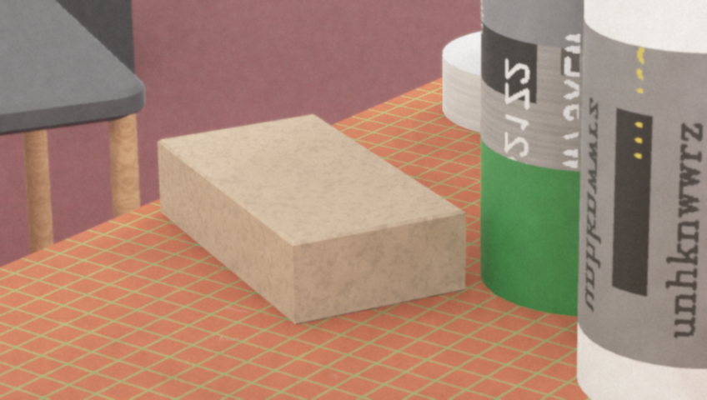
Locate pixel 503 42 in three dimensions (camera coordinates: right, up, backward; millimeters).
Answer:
(38, 40, -606)

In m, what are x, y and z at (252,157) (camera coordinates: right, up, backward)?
(-0.028, 0.012, -0.669)

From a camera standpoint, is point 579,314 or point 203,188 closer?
point 579,314

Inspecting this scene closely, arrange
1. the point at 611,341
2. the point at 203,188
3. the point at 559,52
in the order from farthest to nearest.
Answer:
the point at 203,188, the point at 559,52, the point at 611,341

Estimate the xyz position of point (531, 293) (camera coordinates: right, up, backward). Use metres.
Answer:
(0.046, -0.024, -0.622)

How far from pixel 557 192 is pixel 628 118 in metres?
0.07

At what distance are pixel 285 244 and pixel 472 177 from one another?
0.400 ft

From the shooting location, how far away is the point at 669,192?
53.7 centimetres

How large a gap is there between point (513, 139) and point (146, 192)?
2.86 m

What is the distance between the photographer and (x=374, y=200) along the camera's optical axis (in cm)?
63.5

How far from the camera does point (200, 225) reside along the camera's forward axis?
0.67 meters

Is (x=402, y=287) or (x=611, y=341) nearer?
(x=611, y=341)

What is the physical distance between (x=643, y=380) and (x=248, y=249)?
127 mm

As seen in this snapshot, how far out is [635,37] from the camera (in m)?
0.53

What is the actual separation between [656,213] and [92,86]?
189.5 centimetres

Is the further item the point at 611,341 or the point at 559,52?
the point at 559,52

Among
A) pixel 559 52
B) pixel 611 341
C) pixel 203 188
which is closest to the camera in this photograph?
pixel 611 341

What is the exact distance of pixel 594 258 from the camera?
55.8cm

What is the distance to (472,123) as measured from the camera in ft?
2.49

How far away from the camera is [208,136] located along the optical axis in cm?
68.7

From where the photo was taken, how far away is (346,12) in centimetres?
432.9

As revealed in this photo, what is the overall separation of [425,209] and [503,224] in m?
0.02

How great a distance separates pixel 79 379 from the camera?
586mm
